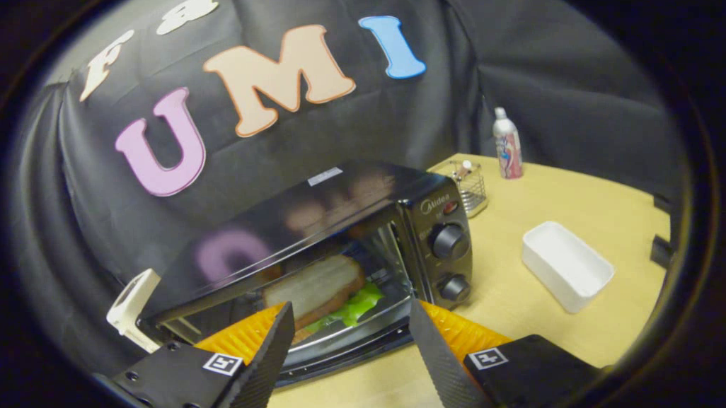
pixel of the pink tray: Not in frame
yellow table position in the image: 532,317
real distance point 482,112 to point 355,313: 100.5 centimetres
